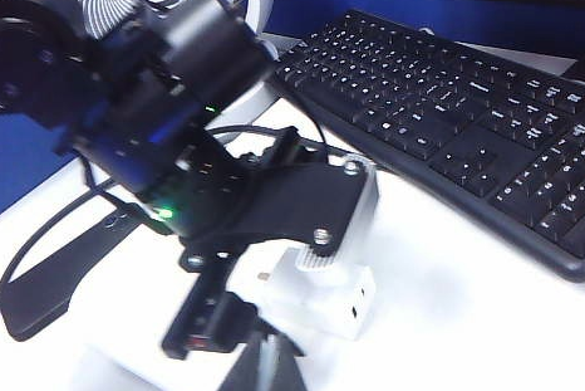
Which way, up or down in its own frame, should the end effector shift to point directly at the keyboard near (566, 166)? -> down
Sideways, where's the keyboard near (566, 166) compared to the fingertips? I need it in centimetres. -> right: 18.2
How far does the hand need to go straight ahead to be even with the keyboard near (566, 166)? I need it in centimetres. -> 28.0
